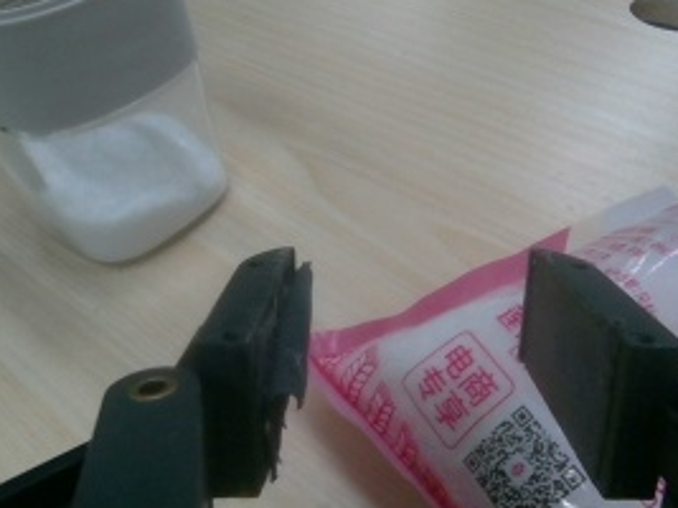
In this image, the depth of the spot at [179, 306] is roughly 0.211 meters.
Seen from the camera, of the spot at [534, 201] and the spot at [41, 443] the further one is the spot at [534, 201].
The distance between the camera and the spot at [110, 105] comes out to 0.176 meters.
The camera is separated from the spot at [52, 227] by 0.227 meters.
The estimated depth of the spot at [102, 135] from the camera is 0.185 meters.
